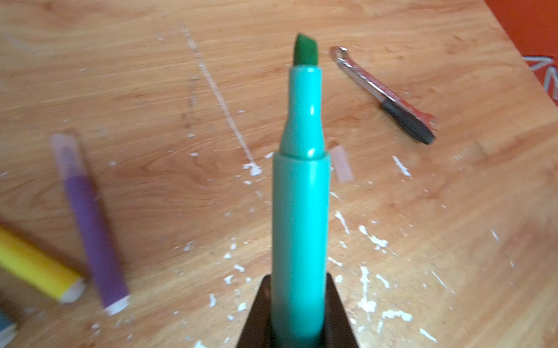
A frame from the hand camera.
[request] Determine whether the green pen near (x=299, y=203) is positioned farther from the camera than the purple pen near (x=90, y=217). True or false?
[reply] false
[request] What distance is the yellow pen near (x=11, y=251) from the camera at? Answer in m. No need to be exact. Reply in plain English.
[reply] It's about 0.18 m away.
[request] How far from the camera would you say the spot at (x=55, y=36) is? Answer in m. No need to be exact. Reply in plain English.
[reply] About 0.23 m from the camera.
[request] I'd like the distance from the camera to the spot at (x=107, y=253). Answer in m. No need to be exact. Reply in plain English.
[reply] Roughly 0.19 m.
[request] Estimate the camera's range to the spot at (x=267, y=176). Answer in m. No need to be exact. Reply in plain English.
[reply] The camera is 0.24 m from the spot at (x=267, y=176).
